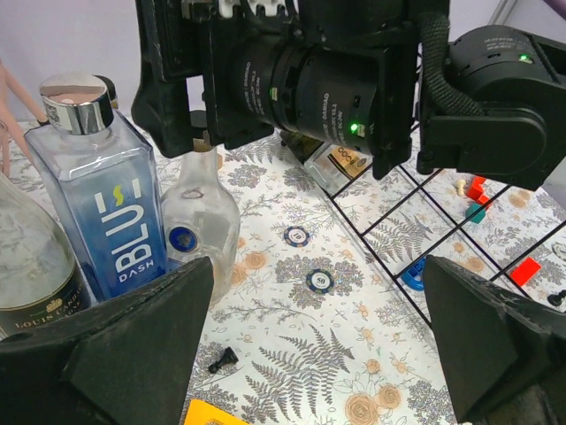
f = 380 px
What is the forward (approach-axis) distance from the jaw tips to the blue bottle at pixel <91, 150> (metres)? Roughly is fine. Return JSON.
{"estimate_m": 0.10}
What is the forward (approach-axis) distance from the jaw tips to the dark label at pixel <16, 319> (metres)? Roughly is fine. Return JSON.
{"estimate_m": 0.06}
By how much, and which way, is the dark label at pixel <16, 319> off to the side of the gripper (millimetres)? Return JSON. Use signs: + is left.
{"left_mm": 267}
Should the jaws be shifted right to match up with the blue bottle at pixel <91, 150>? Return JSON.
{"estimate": false}
